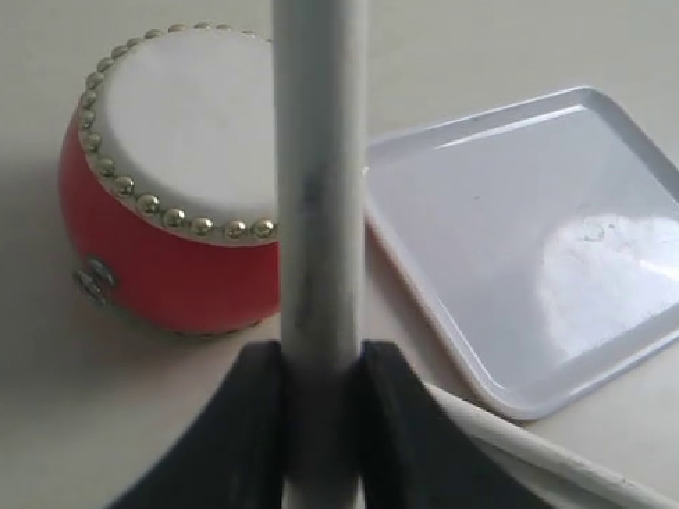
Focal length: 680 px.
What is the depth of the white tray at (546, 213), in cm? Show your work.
Physical span ≈ 19.3 cm
Endpoints: (486, 113), (637, 362)
Span in the image = sqrt((637 - 486)^2 + (362 - 113)^2) = 291 px
Depth = focal length * physical span / span in the image = 680 * 19.3 / 291 = 45.1 cm
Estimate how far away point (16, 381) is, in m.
0.312
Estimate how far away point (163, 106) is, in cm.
28.9
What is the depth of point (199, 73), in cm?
30.4
